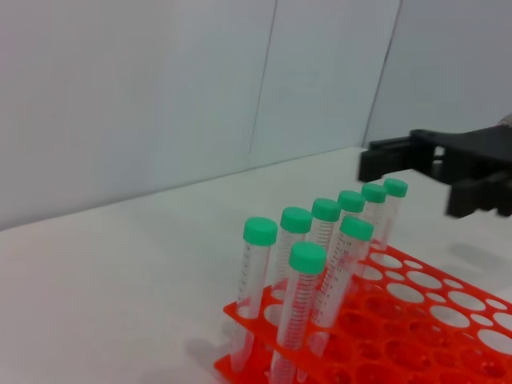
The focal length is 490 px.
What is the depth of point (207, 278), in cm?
45.8
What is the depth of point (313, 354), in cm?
30.2
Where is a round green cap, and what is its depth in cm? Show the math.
Pixel: (308, 256)
Edge pixels: (291, 254), (326, 261)
Apparent size = √((326 - 291)² + (261 - 254)²) = 36 px
Actual size ≈ 2.0 cm
Distance from the camera = focal length × actual size / apparent size = 490 × 2.0 / 36 = 27.2 cm
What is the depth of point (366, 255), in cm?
42.8
